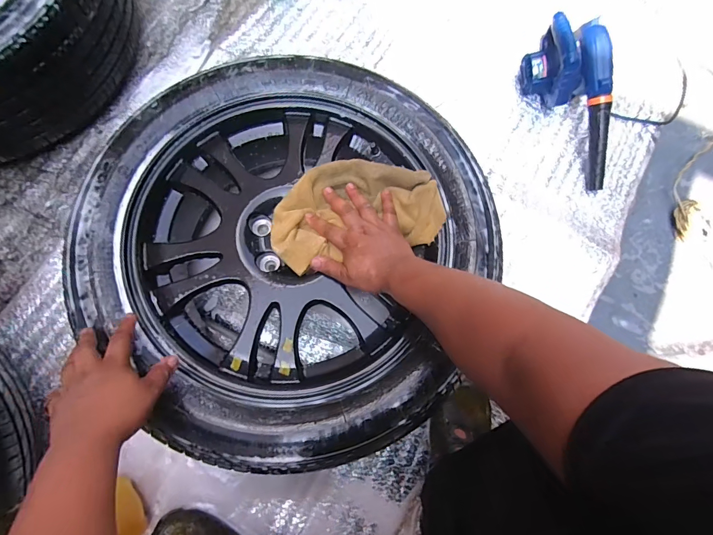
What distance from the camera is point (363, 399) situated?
1.714ft

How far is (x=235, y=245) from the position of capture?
1.966 feet

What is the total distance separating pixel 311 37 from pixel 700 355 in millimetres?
1123

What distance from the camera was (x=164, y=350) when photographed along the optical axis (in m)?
0.54

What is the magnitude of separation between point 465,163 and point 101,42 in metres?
0.74

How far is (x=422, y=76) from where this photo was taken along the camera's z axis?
92.6 cm

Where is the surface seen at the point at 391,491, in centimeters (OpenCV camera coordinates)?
(6.3, 41.0, 69.8)

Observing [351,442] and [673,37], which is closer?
[351,442]

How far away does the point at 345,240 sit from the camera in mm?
560

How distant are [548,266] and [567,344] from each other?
57.0 cm

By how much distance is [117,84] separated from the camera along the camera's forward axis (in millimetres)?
832

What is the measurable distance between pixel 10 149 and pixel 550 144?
113.9 centimetres

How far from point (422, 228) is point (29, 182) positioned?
81.5 centimetres

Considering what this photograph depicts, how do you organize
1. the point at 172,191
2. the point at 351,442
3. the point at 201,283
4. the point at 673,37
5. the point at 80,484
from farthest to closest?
the point at 673,37 > the point at 172,191 > the point at 201,283 > the point at 351,442 > the point at 80,484

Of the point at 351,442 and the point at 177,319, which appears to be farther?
the point at 177,319

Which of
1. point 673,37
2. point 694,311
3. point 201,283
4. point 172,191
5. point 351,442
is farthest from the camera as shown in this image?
point 673,37

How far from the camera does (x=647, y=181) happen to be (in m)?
0.89

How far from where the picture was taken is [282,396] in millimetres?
535

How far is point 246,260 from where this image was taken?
1.955ft

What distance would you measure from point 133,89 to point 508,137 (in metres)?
0.86

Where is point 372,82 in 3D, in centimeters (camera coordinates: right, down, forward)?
(2.7, -31.0, 63.8)

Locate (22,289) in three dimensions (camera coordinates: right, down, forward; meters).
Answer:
(-0.651, 0.042, 0.744)
